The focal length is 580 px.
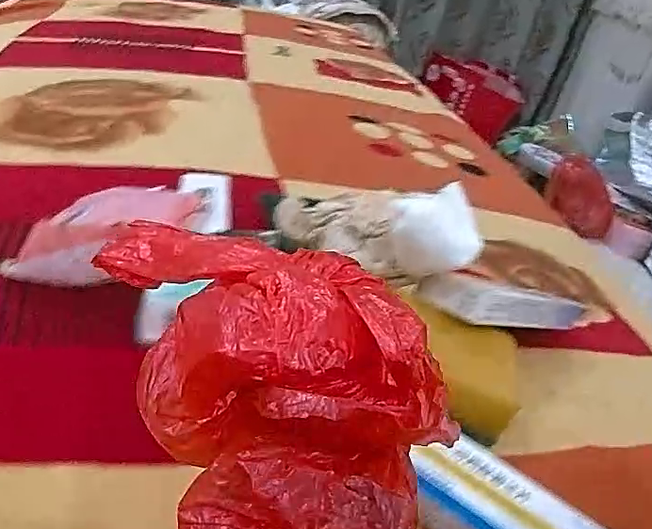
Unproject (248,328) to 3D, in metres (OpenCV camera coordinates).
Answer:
(-0.014, 0.012, 0.106)

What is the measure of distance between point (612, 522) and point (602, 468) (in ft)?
0.119

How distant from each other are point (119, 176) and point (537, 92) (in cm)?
254.6

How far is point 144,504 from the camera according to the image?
0.190m

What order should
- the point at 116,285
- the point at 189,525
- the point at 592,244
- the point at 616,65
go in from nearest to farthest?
the point at 189,525
the point at 116,285
the point at 592,244
the point at 616,65

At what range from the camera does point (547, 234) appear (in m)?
0.519

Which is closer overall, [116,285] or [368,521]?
[368,521]

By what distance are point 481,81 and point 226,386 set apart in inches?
92.15

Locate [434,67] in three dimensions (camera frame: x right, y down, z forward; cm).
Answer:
(45.3, -83.9, 232.0)

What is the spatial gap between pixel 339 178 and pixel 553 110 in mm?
2357

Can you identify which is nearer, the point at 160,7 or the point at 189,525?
the point at 189,525

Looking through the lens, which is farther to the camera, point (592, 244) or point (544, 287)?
point (592, 244)

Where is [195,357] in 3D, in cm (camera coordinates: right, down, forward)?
(-2.4, 1.7, 10.3)

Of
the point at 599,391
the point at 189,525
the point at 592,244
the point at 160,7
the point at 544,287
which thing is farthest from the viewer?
the point at 592,244

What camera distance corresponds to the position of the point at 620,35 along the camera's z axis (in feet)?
7.077

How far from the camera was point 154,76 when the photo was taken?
59.1 cm

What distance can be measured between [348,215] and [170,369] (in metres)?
0.218

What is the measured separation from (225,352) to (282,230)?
23.1cm

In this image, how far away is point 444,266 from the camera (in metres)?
0.273

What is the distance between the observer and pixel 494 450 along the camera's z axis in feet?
0.865

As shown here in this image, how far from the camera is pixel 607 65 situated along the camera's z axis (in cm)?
222.6

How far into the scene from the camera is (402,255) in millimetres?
281

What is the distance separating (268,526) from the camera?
0.291 feet
